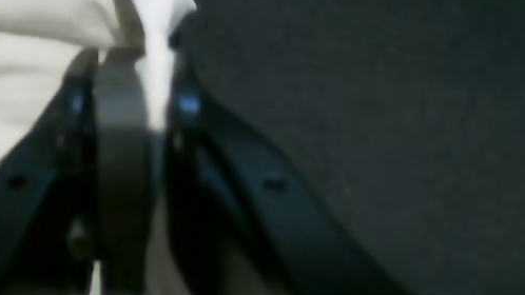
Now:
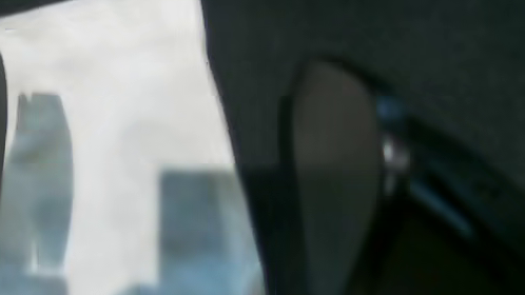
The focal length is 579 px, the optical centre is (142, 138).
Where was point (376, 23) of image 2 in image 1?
[232, 77]
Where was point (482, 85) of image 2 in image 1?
[305, 125]
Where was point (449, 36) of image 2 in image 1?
[283, 88]
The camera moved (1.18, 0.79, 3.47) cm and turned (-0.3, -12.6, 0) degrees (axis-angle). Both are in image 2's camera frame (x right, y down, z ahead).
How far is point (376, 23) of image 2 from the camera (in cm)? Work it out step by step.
Same point in image 1: (232, 77)
Lens distortion: small
Without the rotation = (232, 77) rotated by (0.3, 12.6, 0) degrees = (369, 70)
Parallax in y = 70 - 23 = 47 px
Pixels from centre = 70 - 138 = -68 px
Depth = (focal length * move down - pixels from centre * move ahead) / parallax = (579 * 0.79 - (-68) * 3.47) / 47 = (457.41 - (-235.96)) / 47 = 693.37 / 47 = 14.8 cm
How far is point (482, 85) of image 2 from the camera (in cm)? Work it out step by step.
Same point in image 1: (305, 125)
Lens distortion: small
Without the rotation = (305, 125) rotated by (0.3, 12.6, 0) degrees = (454, 121)
Parallax in y = 121 - 85 = 36 px
Pixels from centre = 121 - 138 = -17 px
Depth = (focal length * move down - pixels from centre * move ahead) / parallax = (579 * 0.79 - (-17) * 3.47) / 36 = (457.41 - (-58.99)) / 36 = 516.4 / 36 = 14.3 cm
